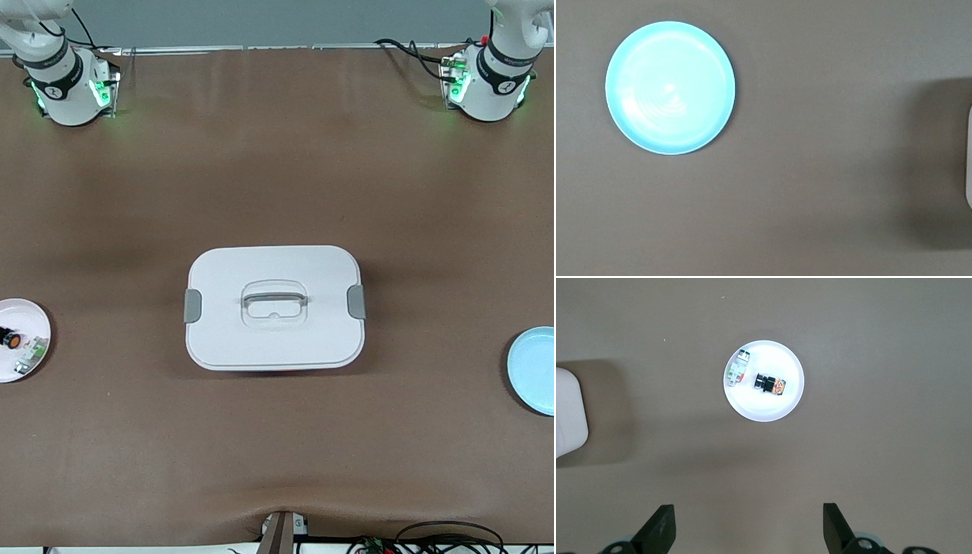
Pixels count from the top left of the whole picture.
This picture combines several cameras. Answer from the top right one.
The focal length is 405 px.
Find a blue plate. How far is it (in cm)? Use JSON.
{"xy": [671, 87], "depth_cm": 58.3}
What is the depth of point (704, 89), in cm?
58.2
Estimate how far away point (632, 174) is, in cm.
60.8
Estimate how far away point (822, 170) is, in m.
0.603
